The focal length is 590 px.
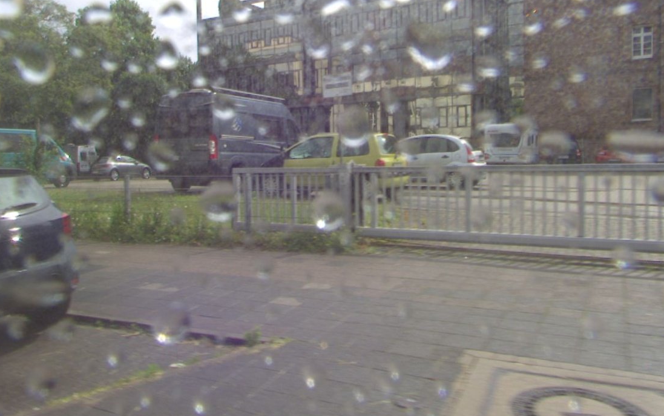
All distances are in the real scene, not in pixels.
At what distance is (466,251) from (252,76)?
4683cm

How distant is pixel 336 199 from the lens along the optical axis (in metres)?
9.20

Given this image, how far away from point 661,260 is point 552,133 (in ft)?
120

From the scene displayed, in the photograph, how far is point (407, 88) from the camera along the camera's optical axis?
46320 millimetres

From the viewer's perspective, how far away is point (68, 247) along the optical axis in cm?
510

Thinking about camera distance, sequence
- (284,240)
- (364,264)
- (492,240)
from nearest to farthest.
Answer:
(364,264), (492,240), (284,240)

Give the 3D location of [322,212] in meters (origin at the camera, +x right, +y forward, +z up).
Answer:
(-0.18, 10.57, -0.07)

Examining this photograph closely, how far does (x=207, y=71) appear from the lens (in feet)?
179

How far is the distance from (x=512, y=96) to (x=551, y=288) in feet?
144

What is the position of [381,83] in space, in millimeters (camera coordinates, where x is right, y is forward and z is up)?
(3769, 47092, 9423)

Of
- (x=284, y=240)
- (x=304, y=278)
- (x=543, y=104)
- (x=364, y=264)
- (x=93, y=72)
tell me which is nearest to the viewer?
(x=304, y=278)

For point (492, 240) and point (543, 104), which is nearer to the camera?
point (492, 240)

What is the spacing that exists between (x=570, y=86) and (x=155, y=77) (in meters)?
29.6

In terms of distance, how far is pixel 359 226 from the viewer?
9144mm

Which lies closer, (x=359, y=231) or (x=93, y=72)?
(x=359, y=231)

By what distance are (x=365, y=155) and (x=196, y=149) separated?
14.6 ft

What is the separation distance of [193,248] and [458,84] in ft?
126

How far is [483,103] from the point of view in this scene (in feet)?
146

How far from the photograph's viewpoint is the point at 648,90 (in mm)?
39696

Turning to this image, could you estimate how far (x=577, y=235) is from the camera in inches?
352

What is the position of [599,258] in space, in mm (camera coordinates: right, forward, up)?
(3230, 7709, -575)

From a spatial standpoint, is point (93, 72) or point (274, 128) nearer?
point (93, 72)

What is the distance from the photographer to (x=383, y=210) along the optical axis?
35.8 ft
